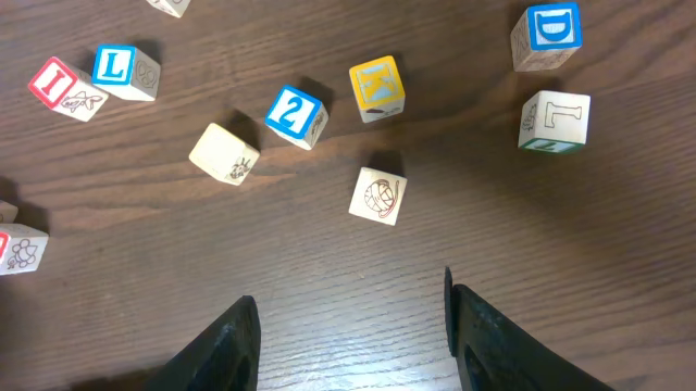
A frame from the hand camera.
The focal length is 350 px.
Query: Is the drawing-faced cube at <126, 71>'s pixel column index in the image lower than the pale-topped wooden cube at <381, 188>'s?
Result: yes
Query: If the photo were flipped upside down, which of the drawing-faced cube at <126, 71> or the pale-topped wooden cube at <381, 188> would end up nearer the bottom edge?
Result: the drawing-faced cube
Query: With the camera turned upside down around its lens axis, which side of the pale-topped wooden cube at <381, 188> would the drawing-faced cube at <126, 71> be on, left or right?
Result: right
